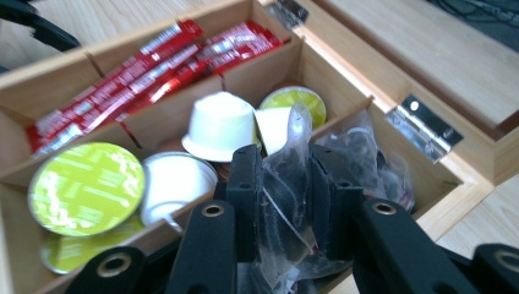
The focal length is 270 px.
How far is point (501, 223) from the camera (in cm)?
20.3
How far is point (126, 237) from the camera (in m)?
0.148
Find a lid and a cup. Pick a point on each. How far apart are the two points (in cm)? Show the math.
Lid: at (87, 183), depth: about 14.1 cm
Cup: at (180, 174), depth: about 15.7 cm
Difference in the image plane: about 4.5 cm
Depth difference = 15.7 - 14.1 = 1.6 cm
Straight-line distance = sqrt(difference in the image plane^2 + depth difference^2) = sqrt(4.5^2 + 1.6^2) = 4.8 cm
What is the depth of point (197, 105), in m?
0.168
